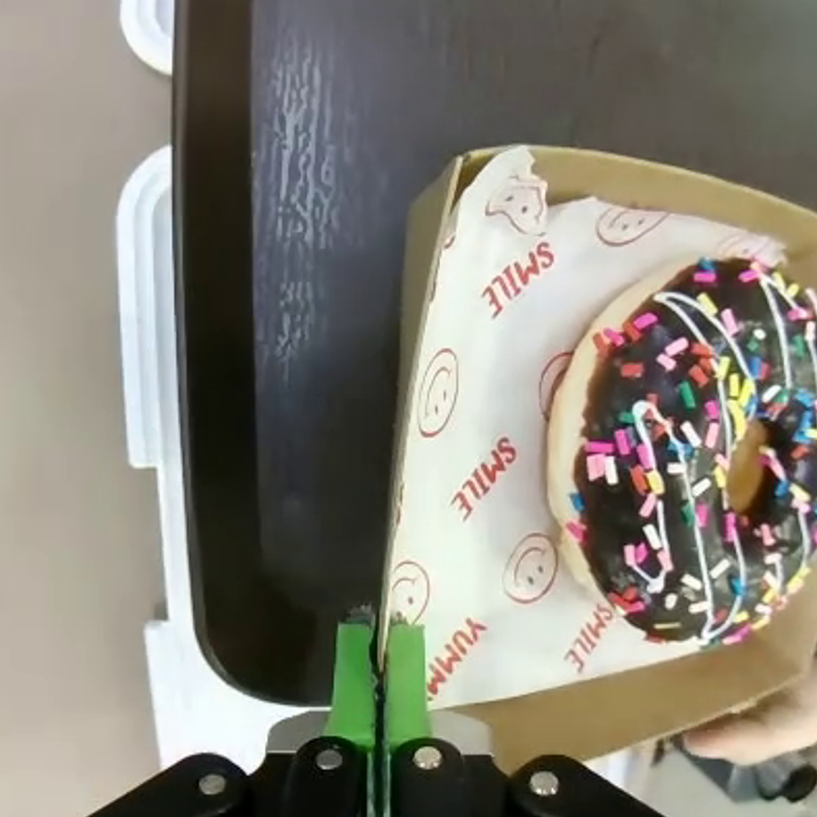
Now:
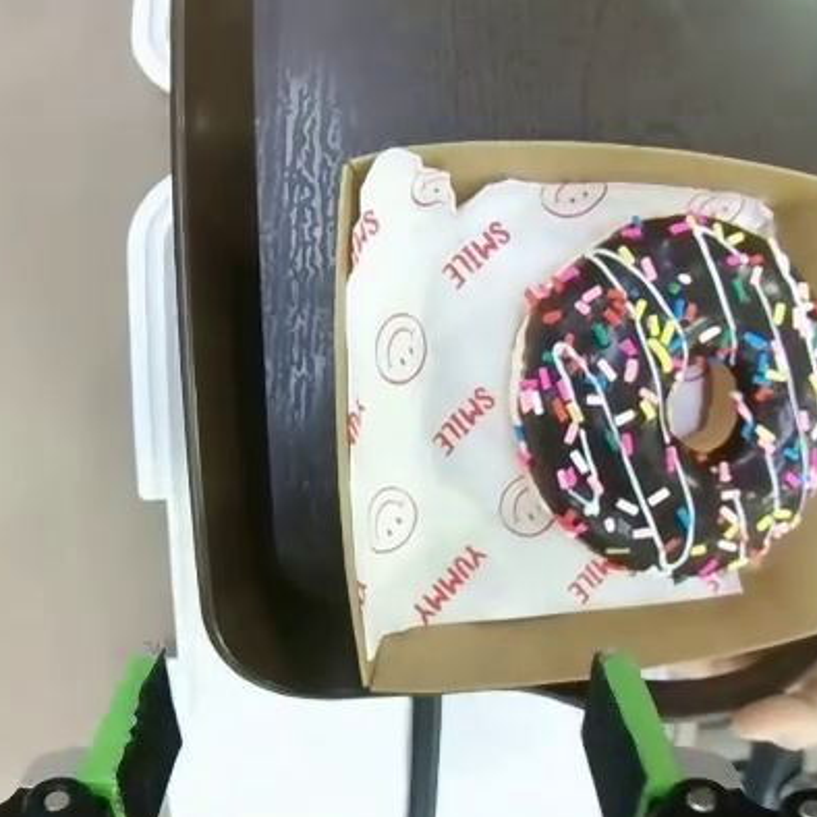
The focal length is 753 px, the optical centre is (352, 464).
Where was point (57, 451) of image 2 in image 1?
[47, 422]
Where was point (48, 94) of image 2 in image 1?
[36, 71]
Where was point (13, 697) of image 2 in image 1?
[5, 665]
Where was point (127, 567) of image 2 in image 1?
[117, 534]
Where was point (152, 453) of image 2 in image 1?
[142, 423]
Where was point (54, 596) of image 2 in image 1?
[46, 564]
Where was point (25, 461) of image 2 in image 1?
[16, 433]
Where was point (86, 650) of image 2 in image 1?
[77, 616]
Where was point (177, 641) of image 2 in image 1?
[167, 606]
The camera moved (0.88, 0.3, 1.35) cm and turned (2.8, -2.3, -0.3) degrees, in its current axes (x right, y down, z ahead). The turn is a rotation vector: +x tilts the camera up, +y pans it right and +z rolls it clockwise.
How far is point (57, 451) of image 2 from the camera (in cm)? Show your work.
In image 1: (47, 422)
Lens distortion: too large to triangulate
Estimated depth: about 42.5 cm
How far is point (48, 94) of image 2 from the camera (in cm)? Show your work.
In image 1: (36, 71)
Lens distortion: too large to triangulate
Estimated depth: about 38.2 cm
